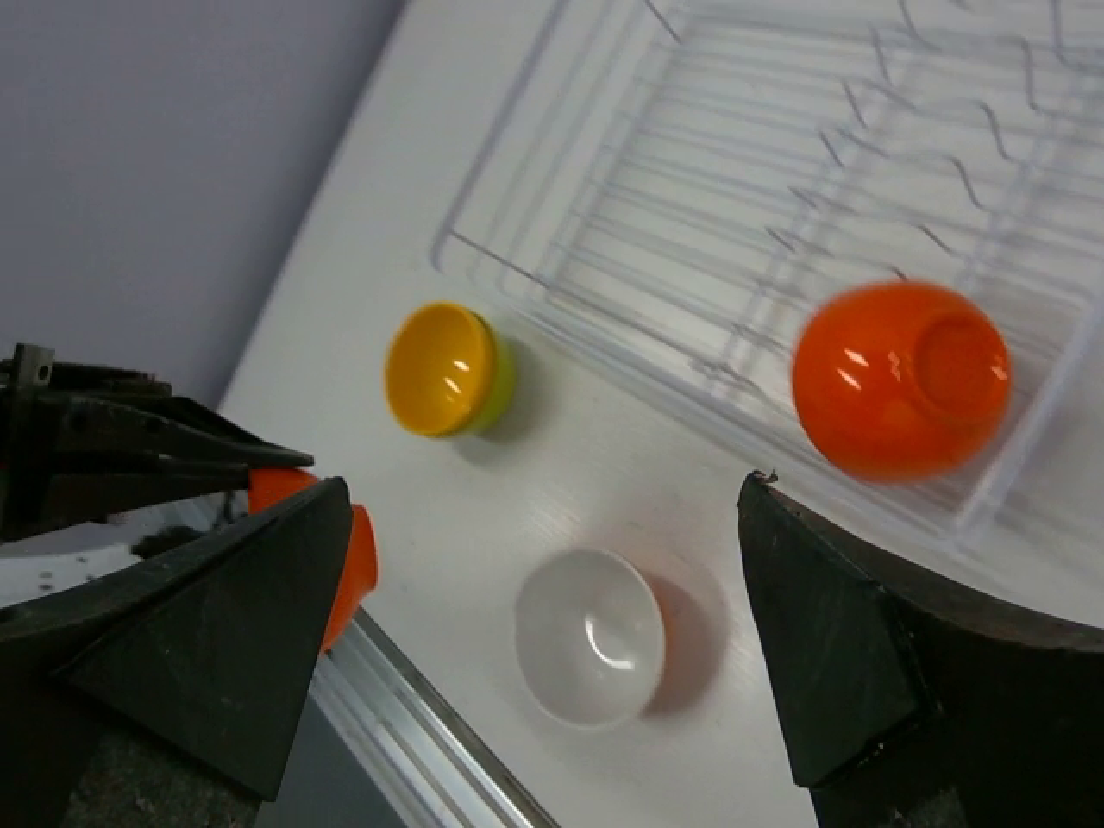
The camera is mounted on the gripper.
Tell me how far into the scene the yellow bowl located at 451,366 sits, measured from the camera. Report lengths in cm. That's 60 cm.
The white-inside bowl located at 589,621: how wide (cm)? About 10 cm.
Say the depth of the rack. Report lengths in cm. The camera is 53 cm from the rack.
